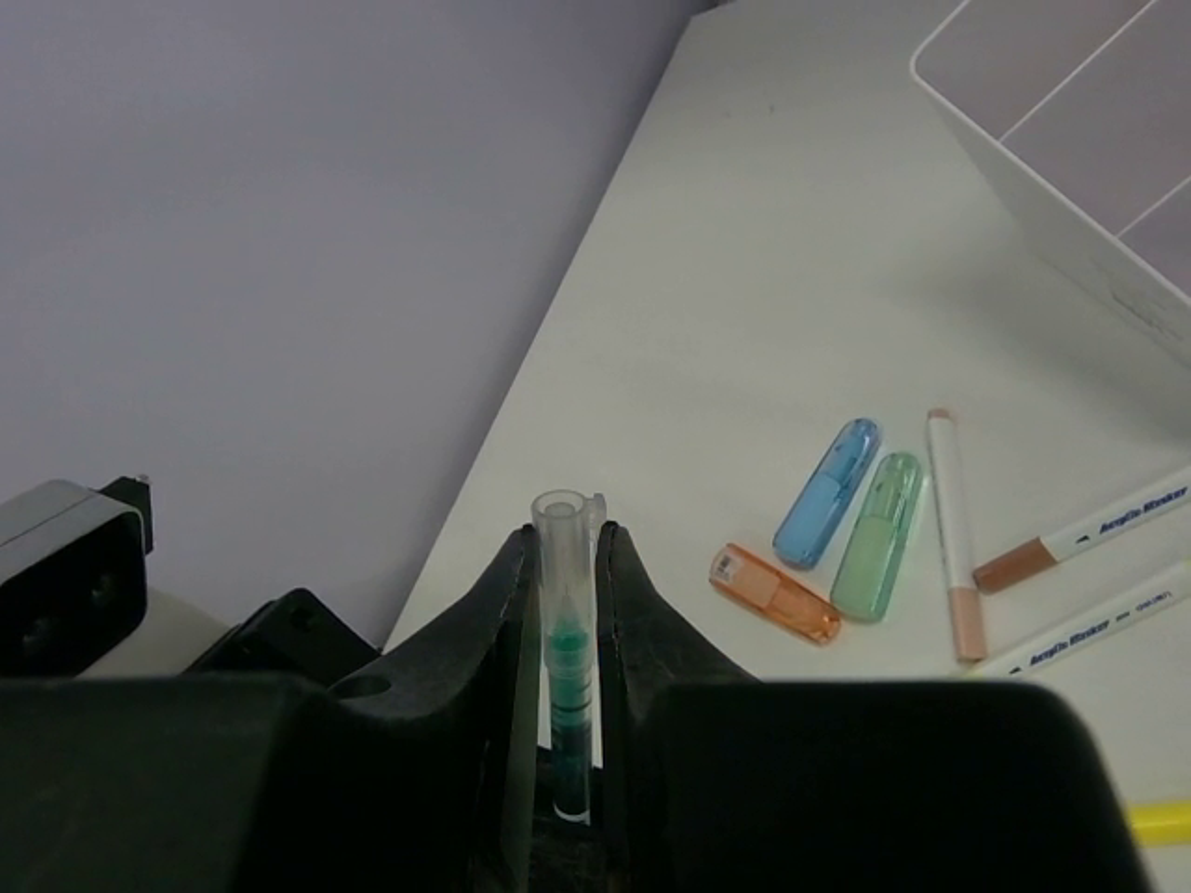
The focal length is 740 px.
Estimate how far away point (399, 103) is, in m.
0.606
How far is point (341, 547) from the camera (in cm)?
67.1
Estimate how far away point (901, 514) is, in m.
0.353
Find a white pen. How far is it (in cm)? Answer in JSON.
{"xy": [940, 426], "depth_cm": 35.7}
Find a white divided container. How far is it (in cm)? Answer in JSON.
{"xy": [1065, 93], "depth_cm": 25.7}
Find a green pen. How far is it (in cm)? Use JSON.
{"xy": [866, 577], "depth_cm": 35.2}
